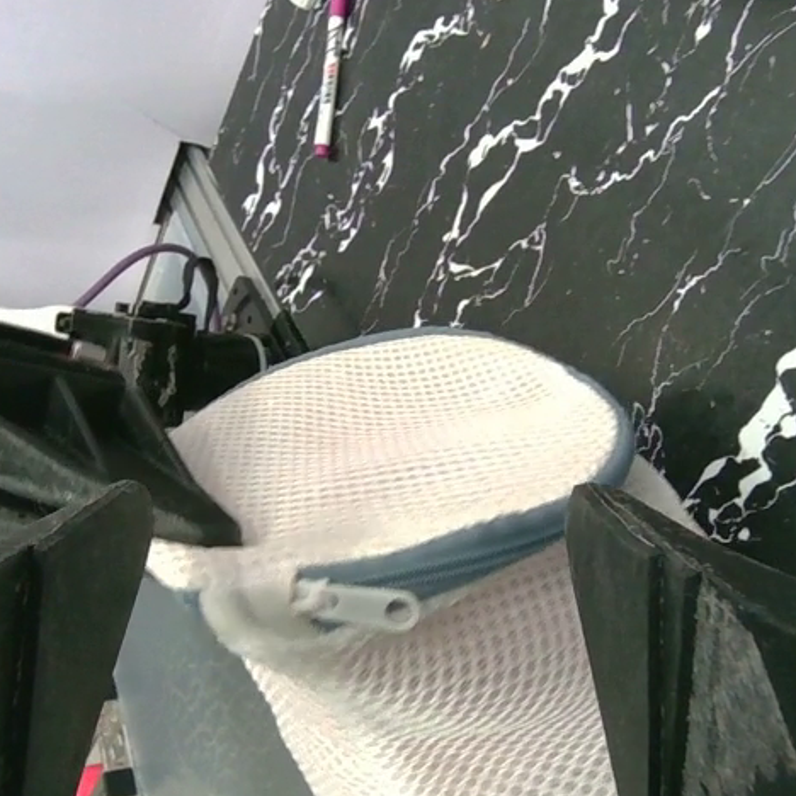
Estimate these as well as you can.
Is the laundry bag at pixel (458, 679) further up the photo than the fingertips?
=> No.
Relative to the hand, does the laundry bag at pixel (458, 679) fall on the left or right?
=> Right, no doubt.
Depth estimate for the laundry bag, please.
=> That's 162 mm.
